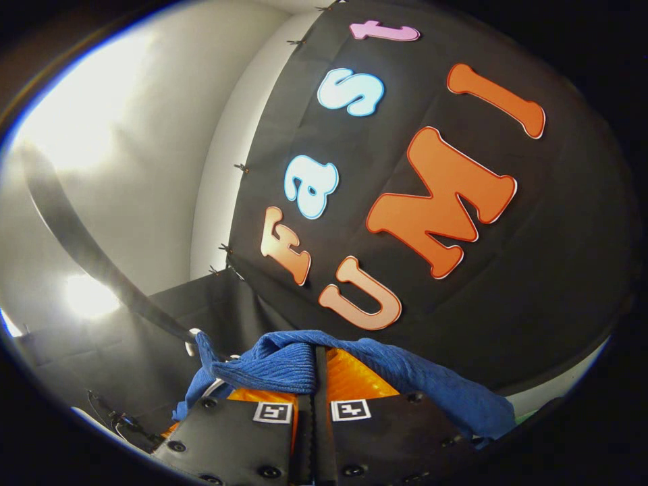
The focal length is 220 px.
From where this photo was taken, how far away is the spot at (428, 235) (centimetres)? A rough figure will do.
55cm.
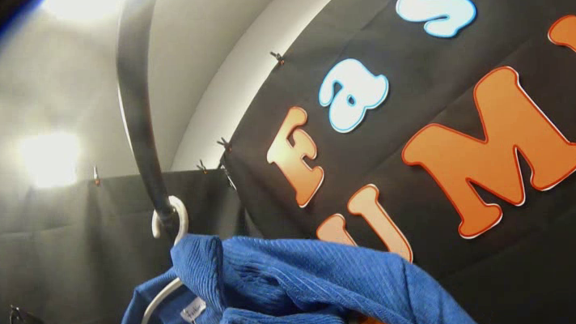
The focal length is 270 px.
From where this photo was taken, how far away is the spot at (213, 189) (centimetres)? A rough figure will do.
128cm.
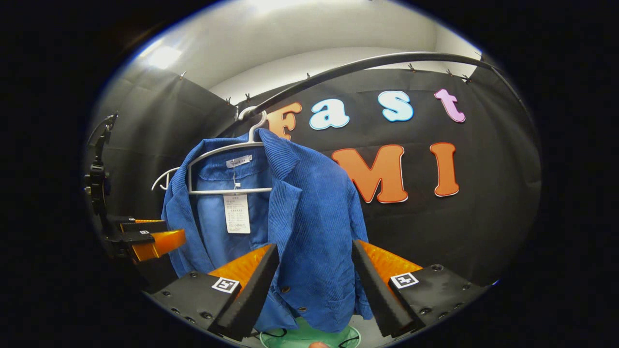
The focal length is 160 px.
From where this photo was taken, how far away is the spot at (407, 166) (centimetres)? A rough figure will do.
67cm.
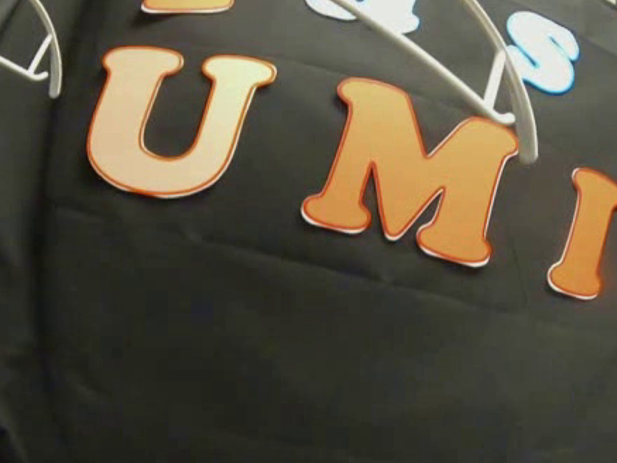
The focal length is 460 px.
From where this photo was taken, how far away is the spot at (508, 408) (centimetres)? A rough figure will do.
72cm.
